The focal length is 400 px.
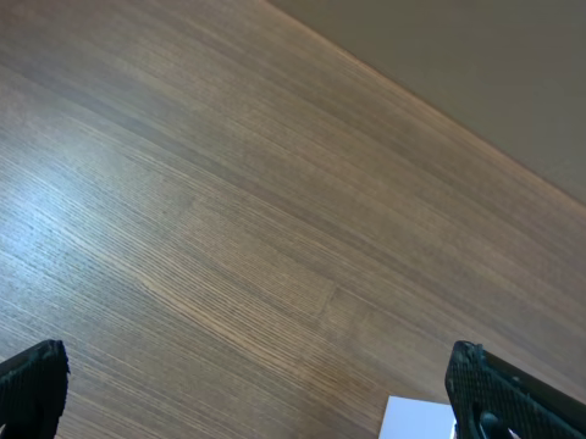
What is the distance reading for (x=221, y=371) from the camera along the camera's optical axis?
33.8 cm

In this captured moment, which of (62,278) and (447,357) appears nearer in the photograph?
(62,278)

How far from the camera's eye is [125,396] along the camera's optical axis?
0.306 m

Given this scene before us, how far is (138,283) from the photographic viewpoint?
1.114 ft

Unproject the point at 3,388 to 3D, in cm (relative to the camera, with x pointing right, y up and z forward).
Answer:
(-5.3, -3.1, 6.8)

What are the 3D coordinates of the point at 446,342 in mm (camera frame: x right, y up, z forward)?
(156, -126, 419)

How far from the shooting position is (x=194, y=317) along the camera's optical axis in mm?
345

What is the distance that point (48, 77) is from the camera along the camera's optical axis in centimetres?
37.9

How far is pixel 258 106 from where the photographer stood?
447 mm

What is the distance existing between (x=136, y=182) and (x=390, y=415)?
320mm

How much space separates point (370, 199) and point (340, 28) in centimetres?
22.3

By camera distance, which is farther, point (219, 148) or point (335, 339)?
point (219, 148)

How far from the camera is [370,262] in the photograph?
423mm

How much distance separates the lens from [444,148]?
51.5 centimetres

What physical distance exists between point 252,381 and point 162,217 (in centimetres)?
16.9

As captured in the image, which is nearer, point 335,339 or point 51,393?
point 51,393

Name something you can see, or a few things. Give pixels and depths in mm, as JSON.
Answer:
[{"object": "container", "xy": [419, 418], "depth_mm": 325}]

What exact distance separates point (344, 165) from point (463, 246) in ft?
0.541
